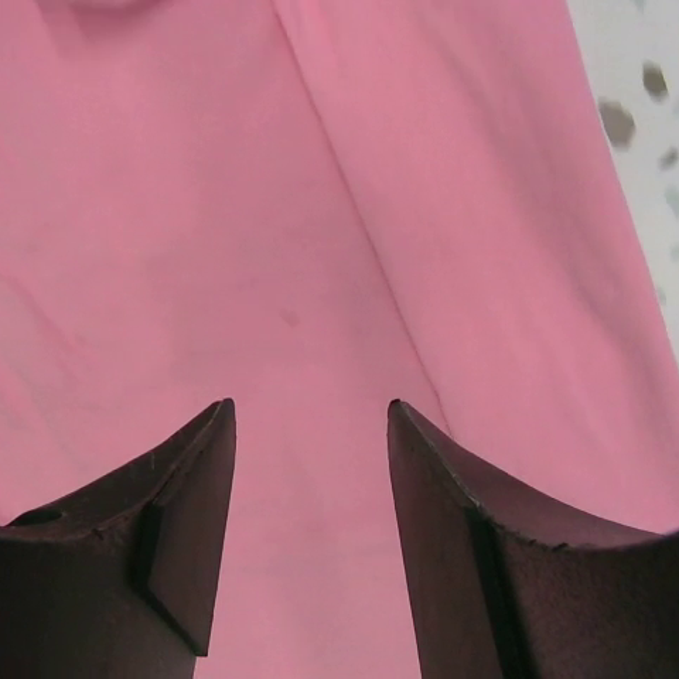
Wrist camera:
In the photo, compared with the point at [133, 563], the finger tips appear higher.
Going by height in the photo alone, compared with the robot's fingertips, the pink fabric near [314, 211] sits higher.
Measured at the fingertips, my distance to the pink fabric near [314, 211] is 12.3cm.
